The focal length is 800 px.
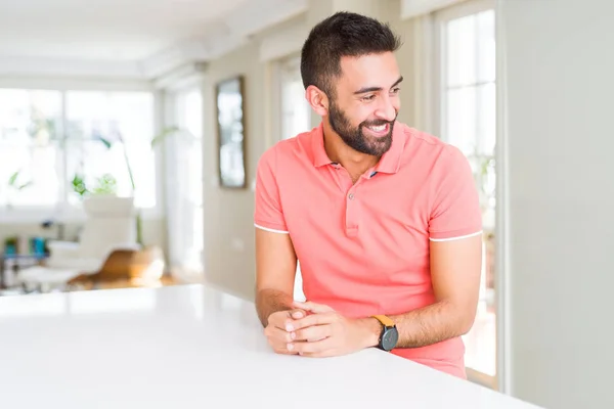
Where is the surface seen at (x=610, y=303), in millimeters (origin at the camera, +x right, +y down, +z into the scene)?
(1134, 369, 2984)

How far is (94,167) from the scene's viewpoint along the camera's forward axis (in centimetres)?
988

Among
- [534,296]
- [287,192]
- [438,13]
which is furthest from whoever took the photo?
[438,13]

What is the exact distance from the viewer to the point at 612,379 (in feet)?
9.74

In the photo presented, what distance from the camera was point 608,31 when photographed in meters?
2.95

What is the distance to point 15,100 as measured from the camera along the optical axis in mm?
9594

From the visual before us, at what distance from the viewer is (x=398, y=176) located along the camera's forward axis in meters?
1.87

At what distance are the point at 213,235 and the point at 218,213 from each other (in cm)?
31

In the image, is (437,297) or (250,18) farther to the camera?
(250,18)

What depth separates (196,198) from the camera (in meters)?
9.19

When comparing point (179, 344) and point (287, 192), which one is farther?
point (287, 192)

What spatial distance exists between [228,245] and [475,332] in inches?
143

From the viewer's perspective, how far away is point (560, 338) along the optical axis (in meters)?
3.27

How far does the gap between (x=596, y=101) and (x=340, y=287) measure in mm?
1620

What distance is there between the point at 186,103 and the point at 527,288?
689cm

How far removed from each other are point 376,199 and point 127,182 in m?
8.57

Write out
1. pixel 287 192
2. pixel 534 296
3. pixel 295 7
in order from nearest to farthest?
1. pixel 287 192
2. pixel 534 296
3. pixel 295 7

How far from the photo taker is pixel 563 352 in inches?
128

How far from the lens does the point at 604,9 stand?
2.96m

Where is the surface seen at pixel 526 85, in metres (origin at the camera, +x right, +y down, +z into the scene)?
(0.94, -0.51, 3.43)

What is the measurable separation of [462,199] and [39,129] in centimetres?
873

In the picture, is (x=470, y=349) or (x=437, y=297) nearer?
(x=437, y=297)

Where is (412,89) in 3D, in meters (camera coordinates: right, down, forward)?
(0.59, -0.64, 4.46)
